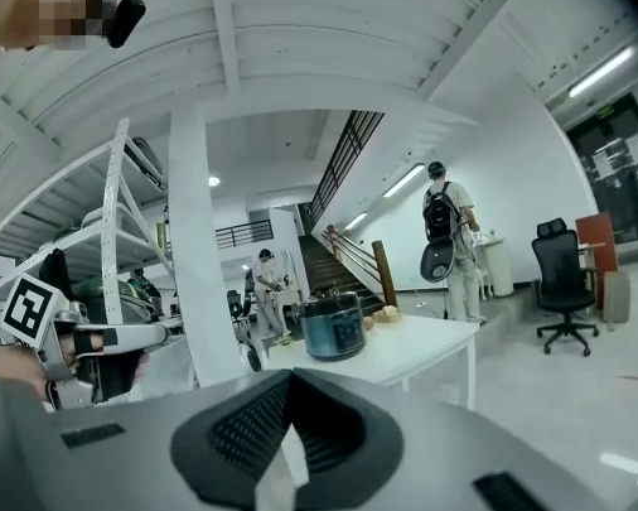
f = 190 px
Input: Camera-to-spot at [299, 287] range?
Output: ~326.3 cm
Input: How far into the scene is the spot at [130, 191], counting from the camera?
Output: ~82.2 cm
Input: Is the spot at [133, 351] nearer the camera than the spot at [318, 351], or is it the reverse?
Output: the spot at [133, 351]
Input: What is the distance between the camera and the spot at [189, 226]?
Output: ~94.6 cm
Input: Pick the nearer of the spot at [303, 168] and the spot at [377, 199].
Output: the spot at [377, 199]
